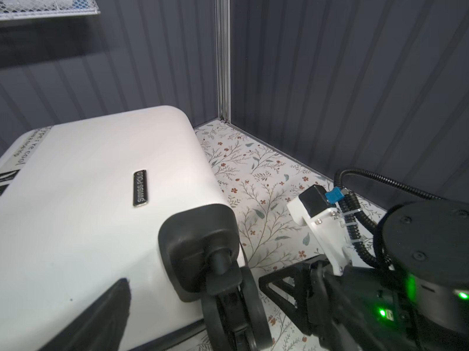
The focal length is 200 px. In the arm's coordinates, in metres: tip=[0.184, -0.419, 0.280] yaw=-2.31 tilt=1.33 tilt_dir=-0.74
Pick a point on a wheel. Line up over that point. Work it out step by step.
Wheel: at (257, 316)
Spot straight below the gripper: (224, 330)
Gap right in the picture ≈ 0.022 m
Gap up in the picture ≈ 0.005 m
Picture right, in the arm's axes = (cos(yaw), sin(yaw)) = (cos(-2.31), sin(-2.31)) = (-0.674, -0.739)
Picture up, in the arm's axes = (-sin(yaw), cos(yaw)) = (0.739, -0.674)
Move = gap right × picture right + gap up × picture up = 0.022 × (-0.674, -0.739) + 0.005 × (0.739, -0.674) = (-0.011, -0.020) m
Goal = tip + move = (0.184, -0.419) + (-0.011, -0.020) = (0.173, -0.439) m
Distance to move = √((-0.011)² + (-0.020)²) = 0.023 m
Already lined up (within 0.02 m)? 0.023 ≥ 0.02, so no
